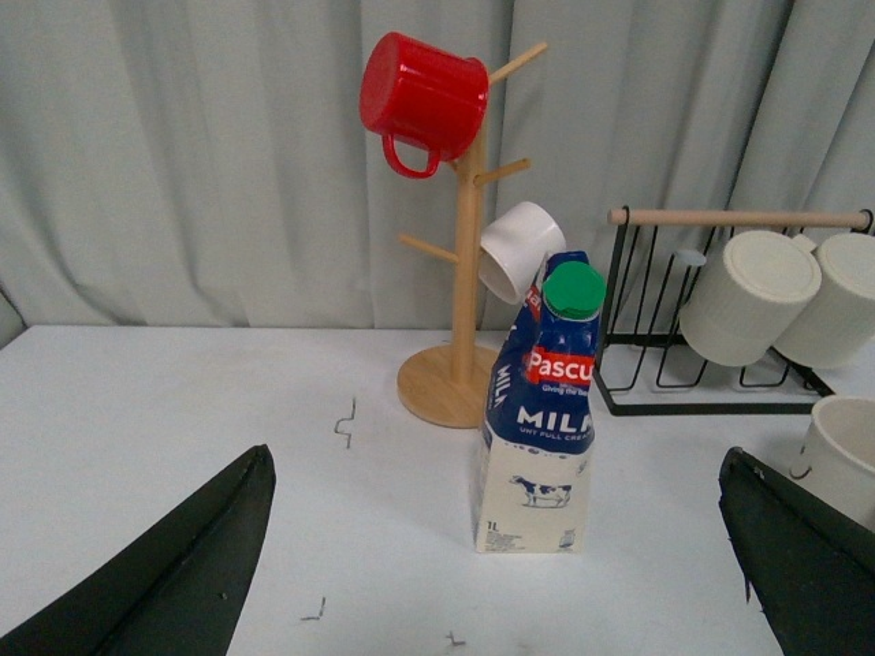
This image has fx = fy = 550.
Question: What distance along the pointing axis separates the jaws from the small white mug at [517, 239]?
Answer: 36.9 cm more.

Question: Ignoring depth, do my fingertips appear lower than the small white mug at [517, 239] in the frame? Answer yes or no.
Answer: Yes.

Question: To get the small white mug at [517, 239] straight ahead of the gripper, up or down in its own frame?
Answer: Move down.

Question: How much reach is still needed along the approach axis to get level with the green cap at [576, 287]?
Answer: The green cap at [576, 287] is 18.3 cm ahead.

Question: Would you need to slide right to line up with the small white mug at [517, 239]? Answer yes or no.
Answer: yes

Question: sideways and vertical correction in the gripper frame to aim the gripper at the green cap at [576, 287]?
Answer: The gripper should go 6.4 cm to the right and 5.1 cm down.

